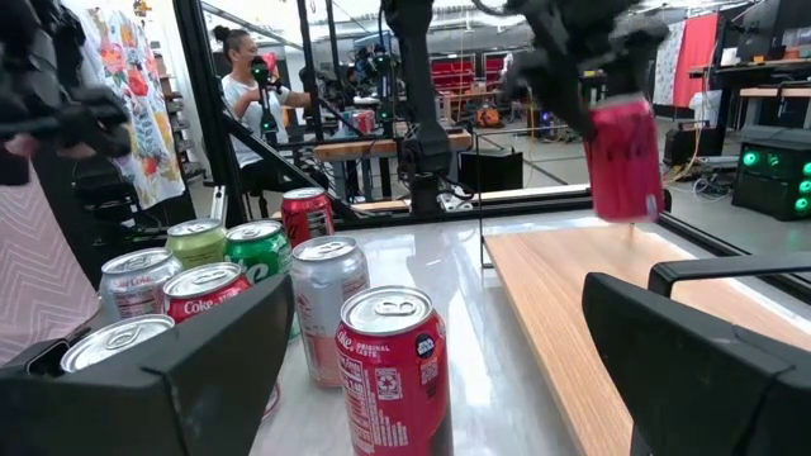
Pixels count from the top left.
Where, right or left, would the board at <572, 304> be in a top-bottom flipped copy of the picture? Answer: right
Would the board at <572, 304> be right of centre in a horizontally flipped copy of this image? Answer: no
